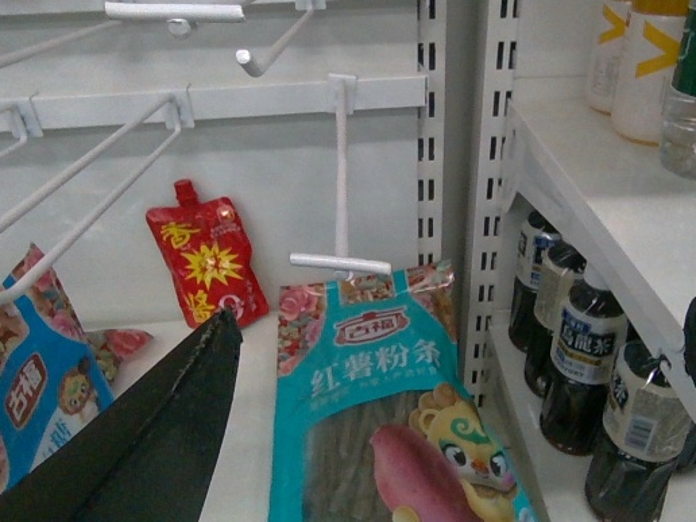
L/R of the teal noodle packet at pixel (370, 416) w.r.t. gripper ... Left.
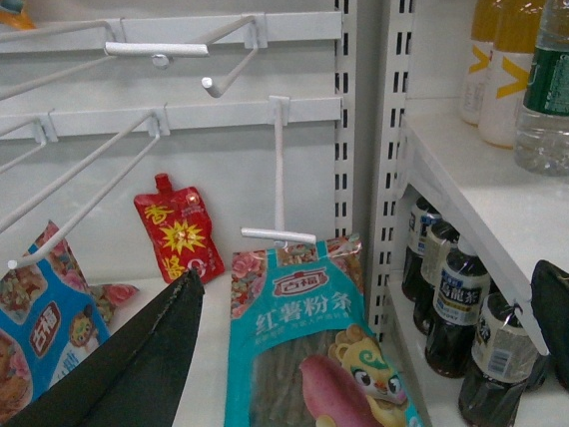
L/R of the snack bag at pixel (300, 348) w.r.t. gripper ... Left.
